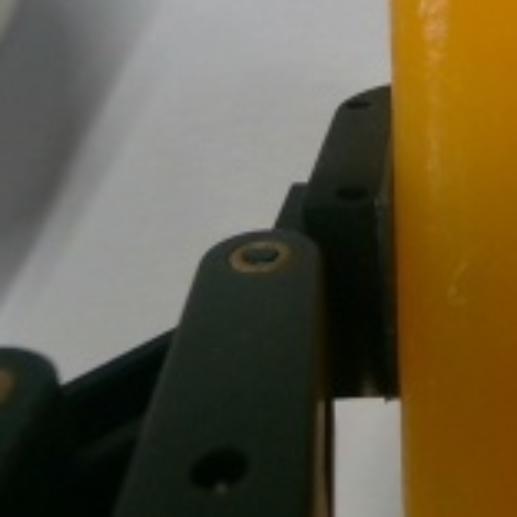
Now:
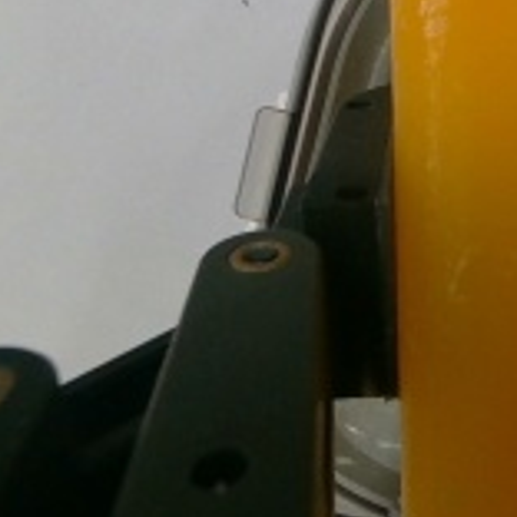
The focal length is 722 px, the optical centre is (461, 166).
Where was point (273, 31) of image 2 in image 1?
out of view
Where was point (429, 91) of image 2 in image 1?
moved
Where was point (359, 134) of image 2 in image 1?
on the gripper
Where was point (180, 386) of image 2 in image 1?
on the gripper
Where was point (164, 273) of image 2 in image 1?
out of view
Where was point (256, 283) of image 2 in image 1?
on the gripper
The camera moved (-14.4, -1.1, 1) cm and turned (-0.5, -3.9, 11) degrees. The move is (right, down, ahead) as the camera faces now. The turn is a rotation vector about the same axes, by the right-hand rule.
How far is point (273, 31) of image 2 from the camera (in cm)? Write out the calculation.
Same point in image 1: out of view, so can't triangulate
Depth ~ 20.0 cm
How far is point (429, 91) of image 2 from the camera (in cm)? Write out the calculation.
Same point in image 1: it moved, so can't triangulate
Depth ~ 8.2 cm
